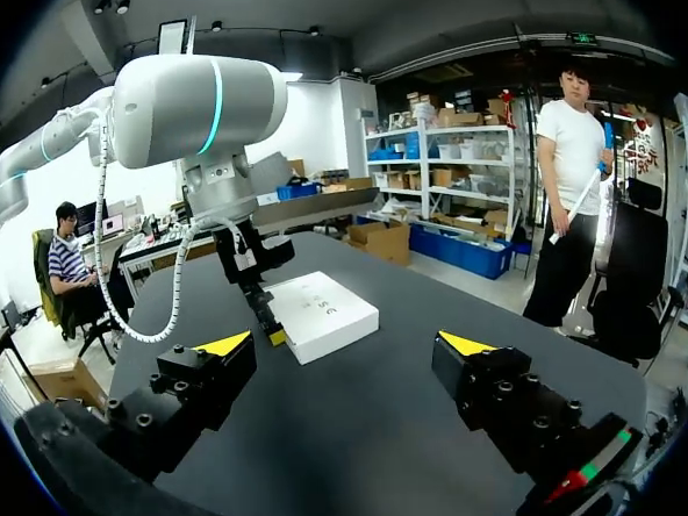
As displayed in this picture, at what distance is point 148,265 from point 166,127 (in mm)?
2873

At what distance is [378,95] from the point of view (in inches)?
146.79

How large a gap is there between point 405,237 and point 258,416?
7.296 feet

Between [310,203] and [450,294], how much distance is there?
1836 mm

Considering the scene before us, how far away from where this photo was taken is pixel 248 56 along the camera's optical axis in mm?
2398

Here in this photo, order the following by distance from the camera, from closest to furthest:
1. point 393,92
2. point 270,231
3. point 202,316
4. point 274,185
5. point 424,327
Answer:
point 424,327
point 202,316
point 270,231
point 274,185
point 393,92

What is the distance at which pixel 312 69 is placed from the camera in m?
2.985

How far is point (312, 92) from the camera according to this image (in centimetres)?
330.9

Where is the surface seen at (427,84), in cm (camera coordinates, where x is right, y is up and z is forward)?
(150.7, 315.4, 344.9)

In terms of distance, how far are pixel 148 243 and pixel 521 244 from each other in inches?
123.75

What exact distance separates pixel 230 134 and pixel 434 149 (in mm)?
3067

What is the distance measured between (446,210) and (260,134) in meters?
3.216

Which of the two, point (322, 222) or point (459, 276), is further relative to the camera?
point (322, 222)

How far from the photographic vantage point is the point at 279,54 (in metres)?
2.622

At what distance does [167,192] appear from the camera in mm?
2561

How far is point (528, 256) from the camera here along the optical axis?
6.227ft

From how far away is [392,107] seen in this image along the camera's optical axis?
3.667 metres

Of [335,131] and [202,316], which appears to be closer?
[202,316]

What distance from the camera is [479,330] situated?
1.130 ft

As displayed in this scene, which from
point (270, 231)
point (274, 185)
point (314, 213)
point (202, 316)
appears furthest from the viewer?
point (274, 185)

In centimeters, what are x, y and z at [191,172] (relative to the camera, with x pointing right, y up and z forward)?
(-19.7, 10.8, 25.7)

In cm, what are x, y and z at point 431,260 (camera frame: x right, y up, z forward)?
(92.2, -3.3, 246.5)

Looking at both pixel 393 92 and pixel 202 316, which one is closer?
pixel 202 316
